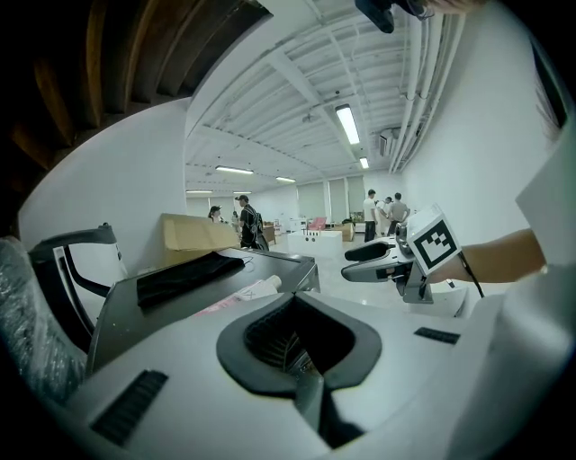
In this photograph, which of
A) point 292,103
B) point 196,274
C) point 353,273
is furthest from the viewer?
point 292,103

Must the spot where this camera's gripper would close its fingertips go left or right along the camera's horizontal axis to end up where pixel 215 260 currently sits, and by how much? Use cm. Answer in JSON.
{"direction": "left", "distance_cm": 31.2}

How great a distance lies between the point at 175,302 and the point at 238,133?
2.92 metres

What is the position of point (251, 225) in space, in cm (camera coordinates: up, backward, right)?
(4.6, -263.3, -74.2)

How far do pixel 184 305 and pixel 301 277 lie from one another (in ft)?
1.00

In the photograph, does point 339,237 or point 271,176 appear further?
point 271,176

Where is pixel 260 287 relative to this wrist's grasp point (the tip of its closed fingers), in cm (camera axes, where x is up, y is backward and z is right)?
(-6.0, -13.2, -6.2)

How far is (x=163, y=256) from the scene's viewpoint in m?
0.66

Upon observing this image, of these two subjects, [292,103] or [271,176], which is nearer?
[292,103]

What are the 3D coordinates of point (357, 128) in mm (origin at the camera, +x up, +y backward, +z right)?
(2005, -2167, 1370)

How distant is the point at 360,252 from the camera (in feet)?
0.91

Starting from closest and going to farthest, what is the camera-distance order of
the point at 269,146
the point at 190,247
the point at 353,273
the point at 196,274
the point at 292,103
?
the point at 353,273 < the point at 196,274 < the point at 190,247 < the point at 292,103 < the point at 269,146

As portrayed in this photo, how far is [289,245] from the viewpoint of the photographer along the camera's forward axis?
13.347 ft

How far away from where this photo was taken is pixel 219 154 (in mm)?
2865

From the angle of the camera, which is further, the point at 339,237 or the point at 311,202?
the point at 311,202

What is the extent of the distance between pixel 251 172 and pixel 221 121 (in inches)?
81.40

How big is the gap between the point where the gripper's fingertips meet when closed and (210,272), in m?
0.39

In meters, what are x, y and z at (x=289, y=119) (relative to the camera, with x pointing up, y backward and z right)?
(1.813, -1.908, 0.007)

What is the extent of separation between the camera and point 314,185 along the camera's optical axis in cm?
480.4

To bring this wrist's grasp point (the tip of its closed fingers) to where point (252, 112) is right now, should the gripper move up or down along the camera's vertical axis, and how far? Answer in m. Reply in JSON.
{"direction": "up", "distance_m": 1.853}

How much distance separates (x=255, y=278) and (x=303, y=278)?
14.3 centimetres

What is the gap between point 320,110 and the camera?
4.856 feet

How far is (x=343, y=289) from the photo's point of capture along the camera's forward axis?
1995 millimetres

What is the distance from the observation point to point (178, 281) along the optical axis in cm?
33.4

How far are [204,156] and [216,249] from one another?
3.17 m

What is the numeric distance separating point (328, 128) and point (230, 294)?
3083 mm

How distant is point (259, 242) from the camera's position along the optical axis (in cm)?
275.7
